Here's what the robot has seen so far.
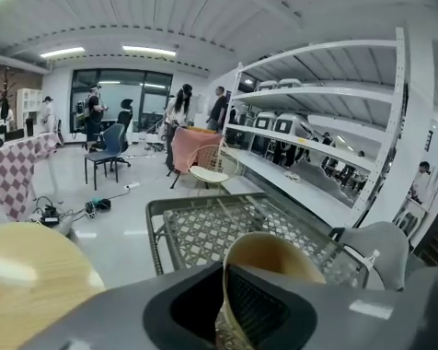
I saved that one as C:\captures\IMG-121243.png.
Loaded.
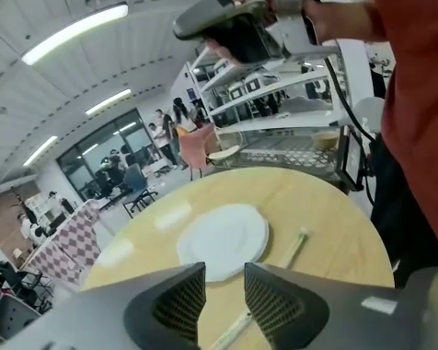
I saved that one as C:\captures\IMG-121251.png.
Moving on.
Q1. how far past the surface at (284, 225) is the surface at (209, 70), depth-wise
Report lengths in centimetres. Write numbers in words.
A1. Five hundred forty-two centimetres.

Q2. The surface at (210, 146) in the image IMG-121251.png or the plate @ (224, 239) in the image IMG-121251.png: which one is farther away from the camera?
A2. The surface at (210, 146) in the image IMG-121251.png.

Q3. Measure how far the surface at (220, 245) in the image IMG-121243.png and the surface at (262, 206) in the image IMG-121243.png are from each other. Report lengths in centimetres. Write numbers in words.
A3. Thirty-four centimetres.

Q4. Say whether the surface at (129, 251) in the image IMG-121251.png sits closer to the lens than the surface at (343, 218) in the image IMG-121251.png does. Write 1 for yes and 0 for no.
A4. 0

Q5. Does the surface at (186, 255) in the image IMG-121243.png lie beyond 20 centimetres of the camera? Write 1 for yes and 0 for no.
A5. 1

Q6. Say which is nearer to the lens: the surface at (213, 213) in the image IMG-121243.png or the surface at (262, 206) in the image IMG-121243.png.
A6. The surface at (213, 213) in the image IMG-121243.png.

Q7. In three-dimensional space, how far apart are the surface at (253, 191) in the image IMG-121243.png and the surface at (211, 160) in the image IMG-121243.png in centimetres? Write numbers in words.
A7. Eighty centimetres.

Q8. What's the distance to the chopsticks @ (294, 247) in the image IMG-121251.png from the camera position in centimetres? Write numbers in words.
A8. Fifteen centimetres.

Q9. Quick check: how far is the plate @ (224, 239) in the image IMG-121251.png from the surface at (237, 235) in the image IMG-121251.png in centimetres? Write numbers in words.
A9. Two centimetres.

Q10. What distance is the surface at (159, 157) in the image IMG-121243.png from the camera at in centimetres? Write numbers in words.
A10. Three hundred forty-two centimetres.

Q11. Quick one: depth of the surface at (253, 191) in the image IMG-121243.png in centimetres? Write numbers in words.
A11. Two hundred nine centimetres.

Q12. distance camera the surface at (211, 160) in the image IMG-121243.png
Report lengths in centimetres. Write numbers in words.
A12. Two hundred centimetres.

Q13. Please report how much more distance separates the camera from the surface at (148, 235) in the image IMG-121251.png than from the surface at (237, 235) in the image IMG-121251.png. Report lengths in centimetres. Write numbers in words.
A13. Nine centimetres.

